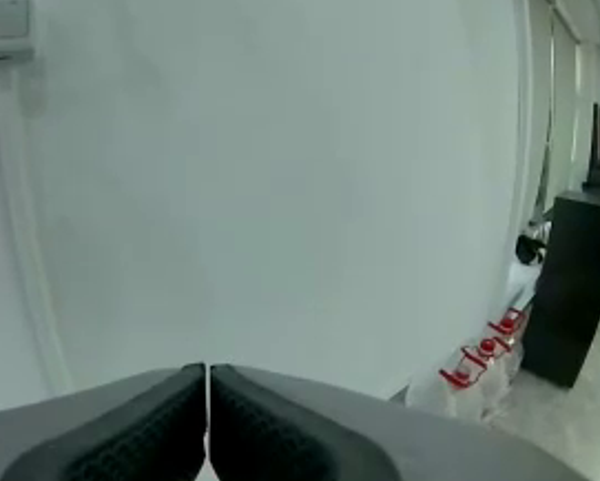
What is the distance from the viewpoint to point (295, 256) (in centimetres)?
72.9

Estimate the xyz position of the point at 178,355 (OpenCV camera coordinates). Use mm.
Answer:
(-225, 228, 606)

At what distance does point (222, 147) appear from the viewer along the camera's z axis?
539mm

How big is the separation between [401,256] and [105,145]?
2.841 ft

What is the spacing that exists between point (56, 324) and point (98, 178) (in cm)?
24.9

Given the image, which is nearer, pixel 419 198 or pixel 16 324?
pixel 16 324

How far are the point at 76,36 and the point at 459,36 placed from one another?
112.4cm

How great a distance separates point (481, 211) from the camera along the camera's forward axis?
4.574ft

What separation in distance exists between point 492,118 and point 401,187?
2.333 ft

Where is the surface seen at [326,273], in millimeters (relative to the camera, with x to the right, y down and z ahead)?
(63, 79, 813)

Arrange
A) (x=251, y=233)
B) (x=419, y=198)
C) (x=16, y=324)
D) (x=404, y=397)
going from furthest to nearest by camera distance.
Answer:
1. (x=404, y=397)
2. (x=419, y=198)
3. (x=251, y=233)
4. (x=16, y=324)

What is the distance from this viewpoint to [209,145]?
52.1 centimetres

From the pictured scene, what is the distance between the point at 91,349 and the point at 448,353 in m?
1.558

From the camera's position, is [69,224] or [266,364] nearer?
[69,224]

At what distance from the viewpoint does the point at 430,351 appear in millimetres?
1419

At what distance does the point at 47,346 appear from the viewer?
43.1 centimetres

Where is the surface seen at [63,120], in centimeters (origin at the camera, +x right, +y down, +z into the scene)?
(-31.7, -16.2, 35.9)

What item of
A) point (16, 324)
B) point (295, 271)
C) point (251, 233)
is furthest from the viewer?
point (295, 271)

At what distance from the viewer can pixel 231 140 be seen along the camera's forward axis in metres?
0.547

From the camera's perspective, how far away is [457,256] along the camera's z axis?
4.334 ft

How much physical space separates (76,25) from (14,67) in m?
0.106

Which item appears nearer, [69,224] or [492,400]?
[69,224]

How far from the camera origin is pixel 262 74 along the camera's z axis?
54.8 centimetres
